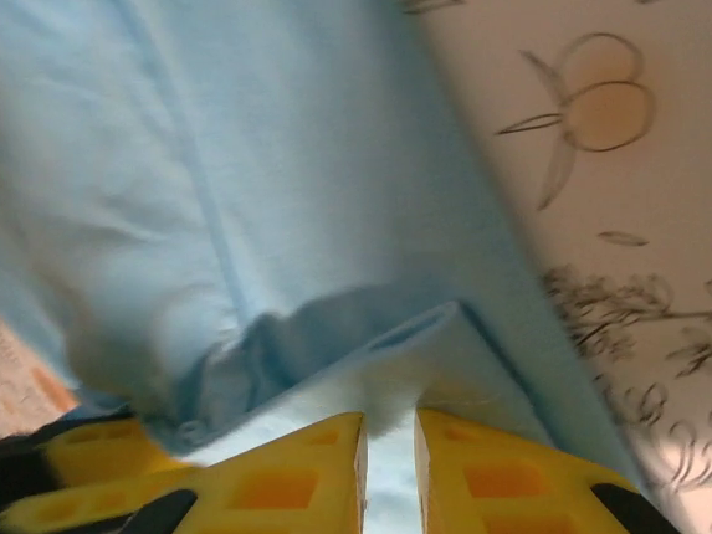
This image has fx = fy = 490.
* **the blue cloth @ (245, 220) lateral position vs fingertips:** left 3 centimeters
* **the blue cloth offset from the jaw tips along pointing direction:** 3 centimeters
* **Vertical direction from the gripper's centerline to the blue cloth in wrist view:** up
